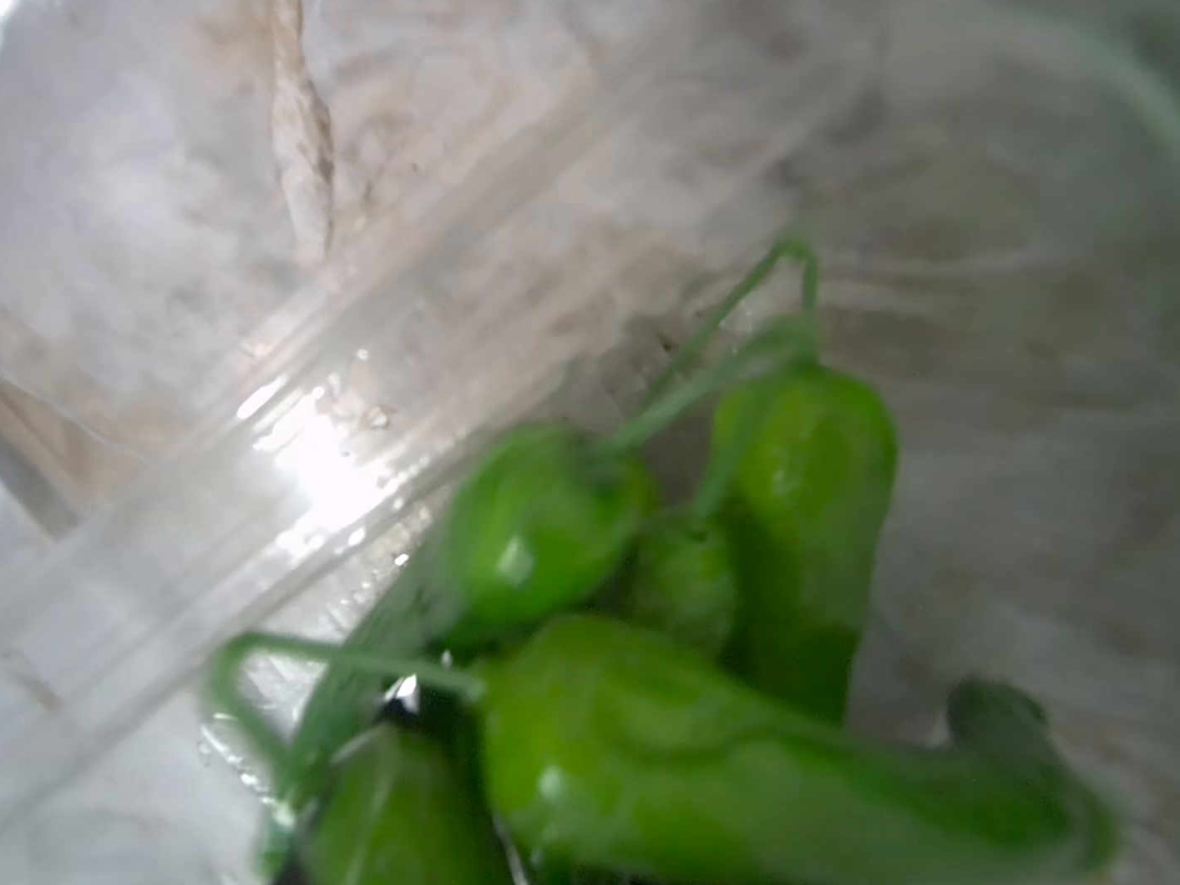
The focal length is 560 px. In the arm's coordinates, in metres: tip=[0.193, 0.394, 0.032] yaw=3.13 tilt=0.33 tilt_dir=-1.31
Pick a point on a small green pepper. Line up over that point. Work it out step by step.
Small green pepper: pixel (401, 843)
Spot straight below the gripper: (532, 669)
Gap right in the picture ≈ -0.009 m
Gap up in the picture ≈ 0.014 m, after correcting for the viewing angle (in raw pixels, the point is below the landing spot)
Picture right, in the arm's axes = (cos(yaw), sin(yaw)) = (cos(3.13), sin(3.13)) = (-1.000, 0.012)
Picture up, in the arm's axes = (-sin(yaw), cos(yaw)) = (-0.012, -1.000)
Move = gap right · picture right + gap up · picture up = -0.009 · (-1.000, 0.012) + 0.014 · (-0.012, -1.000) = (0.009, -0.014) m
Goal = tip + move = (0.193, 0.394) + (0.009, -0.014) = (0.202, 0.380) m
Distance to move = √(0.009² + (-0.014)²) = 0.017 m
Lined up already (within 0.02 m)? 0.017 < 0.02, so yes
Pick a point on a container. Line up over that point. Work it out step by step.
Container: pixel (1091, 353)
Spot straight below the gripper: (532, 669)
Gap right in the picture ≈ 0.094 m
Gap up in the picture ≈ 0.059 m
Picture right, in the arm's axes = (cos(yaw), sin(yaw)) = (cos(3.13), sin(3.13)) = (-1.000, 0.012)
Picture up, in the arm's axes = (-sin(yaw), cos(yaw)) = (-0.012, -1.000)
Move = gap right · picture right + gap up · picture up = 0.094 · (-1.000, 0.012) + 0.059 · (-0.012, -1.000) = (-0.095, -0.058) m
Goal = tip + move = (0.193, 0.394) + (-0.095, -0.058) = (0.098, 0.336) m
Distance to move = √((-0.095)² + (-0.058)²) = 0.111 m
Lined up already (within 0.02 m)? 0.111 ≥ 0.02, so no
